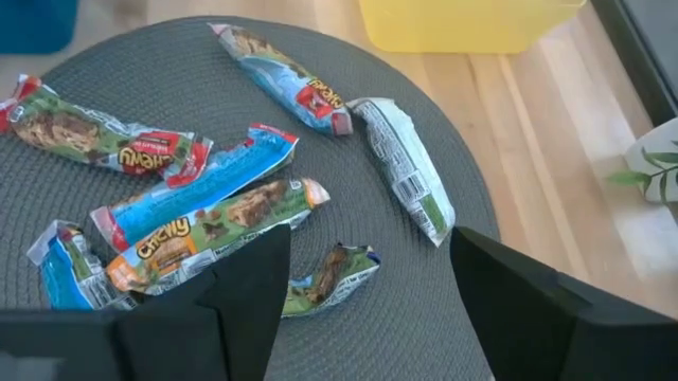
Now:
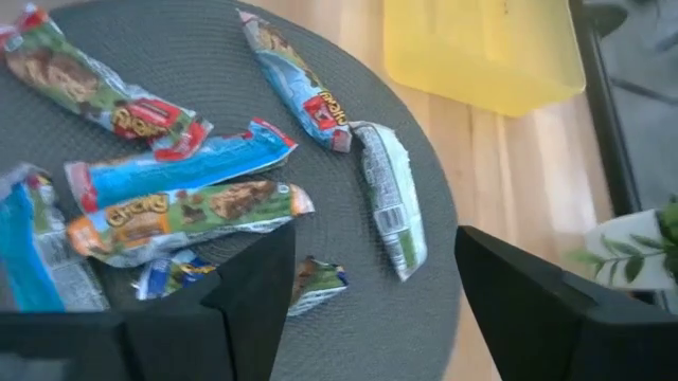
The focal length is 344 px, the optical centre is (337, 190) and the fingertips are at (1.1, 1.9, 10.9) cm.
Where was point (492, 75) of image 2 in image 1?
[481, 16]
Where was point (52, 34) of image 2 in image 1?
[47, 96]
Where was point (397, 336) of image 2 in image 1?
[444, 302]
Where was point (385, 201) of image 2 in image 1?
[399, 172]
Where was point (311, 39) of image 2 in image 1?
[288, 32]
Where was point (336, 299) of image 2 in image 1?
[373, 279]
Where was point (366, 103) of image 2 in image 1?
[358, 79]
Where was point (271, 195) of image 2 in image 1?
[285, 193]
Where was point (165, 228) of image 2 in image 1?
[192, 249]
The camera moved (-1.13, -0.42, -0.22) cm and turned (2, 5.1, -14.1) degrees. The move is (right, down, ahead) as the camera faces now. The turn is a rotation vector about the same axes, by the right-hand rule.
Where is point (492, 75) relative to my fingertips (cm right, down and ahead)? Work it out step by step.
Same point in image 1: (481, 16)
Lens distortion: small, but the shift is too small to rely on once the turn is undone
Depth by eye ≈ 30.1 cm
Right of the camera = (x - centre x) × depth / focal length = (492 - 337) × 30.1 / 344 = 13.6 cm
Down from the camera = (y - centre y) × depth / focal length = (75 - 190) × 30.1 / 344 = -10.1 cm
From the fingertips = (right, down, depth) - fingertips = (13.6, -10.1, 30.1) - (1.1, 1.9, 10.9) = (12.5, -12.0, 19.2) cm
If I closed now, would that point be between the fingertips? no
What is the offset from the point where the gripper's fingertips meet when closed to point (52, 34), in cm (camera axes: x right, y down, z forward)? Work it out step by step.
Same point in image 1: (47, 96)
Lens distortion: small
Corrected for the turn = (47, 96) rotated by (-2, -5.1, 14.1) degrees = (29, 26)
Disparity in x = 29 - 52 = -23 px
Pixels from centre = 29 - 337 = -308 px
Depth = (focal length × move right - pixels from centre × move ahead) / disparity = (344 × (-1.13) - (-308) × (-0.22)) / (-23) = (-388.72 - 67.76) / (-23) = -456.48 / (-23) = 19.8 cm
Right of the camera ≈ -16.6 cm
Down from the camera ≈ -9.2 cm
From the fingertips = (right, down, depth) - fingertips = (-16.6, -9.2, 19.8) - (1.1, 1.9, 10.9) = (-17.7, -11.1, 8.9) cm
If I closed now, would that point be between the fingertips? no
